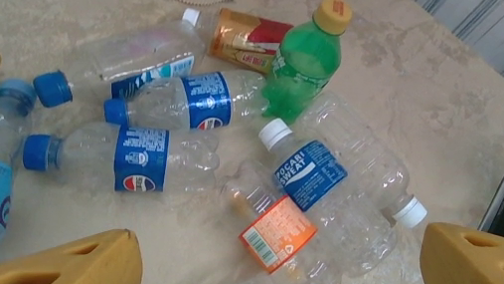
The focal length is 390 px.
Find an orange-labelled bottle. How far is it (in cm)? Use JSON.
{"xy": [283, 238], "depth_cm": 31.3}
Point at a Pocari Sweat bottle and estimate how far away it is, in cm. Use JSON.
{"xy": [344, 178], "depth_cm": 36.6}
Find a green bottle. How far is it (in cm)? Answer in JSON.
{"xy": [303, 65], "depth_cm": 36.7}
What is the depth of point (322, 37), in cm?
34.8
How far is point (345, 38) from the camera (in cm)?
57.0
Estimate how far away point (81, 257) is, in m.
0.075
